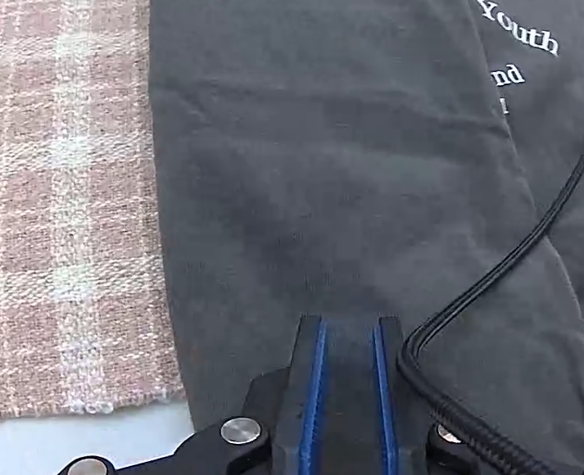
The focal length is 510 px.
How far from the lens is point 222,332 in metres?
0.14

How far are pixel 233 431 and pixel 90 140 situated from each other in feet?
0.35

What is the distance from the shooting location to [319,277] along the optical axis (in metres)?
0.15

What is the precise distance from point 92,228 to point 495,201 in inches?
5.41

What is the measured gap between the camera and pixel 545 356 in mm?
156

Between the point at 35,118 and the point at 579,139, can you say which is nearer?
the point at 35,118

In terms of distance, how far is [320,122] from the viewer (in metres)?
0.17

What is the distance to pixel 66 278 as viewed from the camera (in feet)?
0.45

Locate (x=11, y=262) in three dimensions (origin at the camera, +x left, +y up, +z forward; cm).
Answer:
(8.3, -0.9, 13.3)

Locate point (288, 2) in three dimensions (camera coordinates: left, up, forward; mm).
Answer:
(3, 88, 176)

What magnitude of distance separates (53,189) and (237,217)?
0.189 feet

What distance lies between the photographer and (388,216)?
16.1 cm

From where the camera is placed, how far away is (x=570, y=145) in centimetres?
20.4

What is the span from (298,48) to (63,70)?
3.28 inches

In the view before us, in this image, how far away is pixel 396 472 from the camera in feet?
0.25

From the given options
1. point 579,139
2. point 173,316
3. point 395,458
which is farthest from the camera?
point 579,139

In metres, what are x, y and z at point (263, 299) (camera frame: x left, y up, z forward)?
(0.008, -0.018, 0.144)

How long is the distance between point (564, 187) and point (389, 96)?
0.287ft

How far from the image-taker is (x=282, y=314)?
0.471ft

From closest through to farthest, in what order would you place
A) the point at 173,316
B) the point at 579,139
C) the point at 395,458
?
1. the point at 395,458
2. the point at 173,316
3. the point at 579,139

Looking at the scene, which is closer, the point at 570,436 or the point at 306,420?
the point at 306,420

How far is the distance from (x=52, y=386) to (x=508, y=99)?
20.4 centimetres
